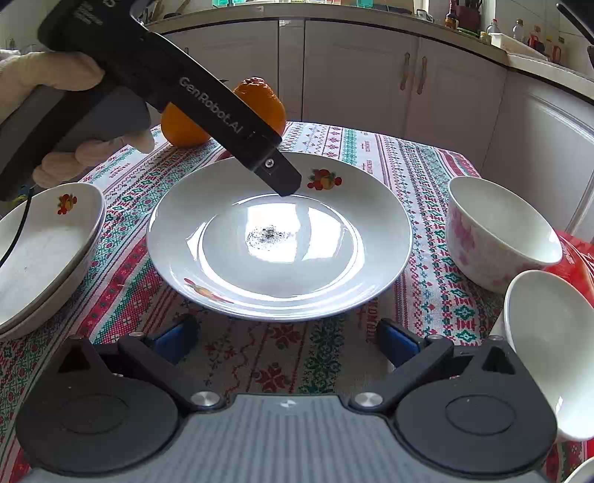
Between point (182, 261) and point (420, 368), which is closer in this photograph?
point (420, 368)

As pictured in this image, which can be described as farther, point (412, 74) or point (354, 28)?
point (412, 74)

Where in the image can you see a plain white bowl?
[550, 342]

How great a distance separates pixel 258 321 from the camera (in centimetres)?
15.7

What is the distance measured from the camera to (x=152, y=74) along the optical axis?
0.090 metres

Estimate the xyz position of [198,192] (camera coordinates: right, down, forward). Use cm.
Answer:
(-7.3, -5.1, 21.5)

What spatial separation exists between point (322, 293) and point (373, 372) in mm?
58

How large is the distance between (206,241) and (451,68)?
3.282ft

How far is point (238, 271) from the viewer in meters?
0.182

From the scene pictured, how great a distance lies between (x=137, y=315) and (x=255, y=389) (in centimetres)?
8.9

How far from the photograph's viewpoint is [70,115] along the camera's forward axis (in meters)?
0.103

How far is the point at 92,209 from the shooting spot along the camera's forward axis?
0.191 m

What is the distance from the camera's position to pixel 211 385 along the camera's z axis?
127 millimetres

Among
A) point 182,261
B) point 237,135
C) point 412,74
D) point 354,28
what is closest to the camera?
point 237,135

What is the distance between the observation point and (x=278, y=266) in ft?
0.613

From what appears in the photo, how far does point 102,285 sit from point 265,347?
0.425ft

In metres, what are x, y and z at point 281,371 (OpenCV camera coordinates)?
(-0.003, 0.060, 0.135)

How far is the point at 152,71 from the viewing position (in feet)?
0.291
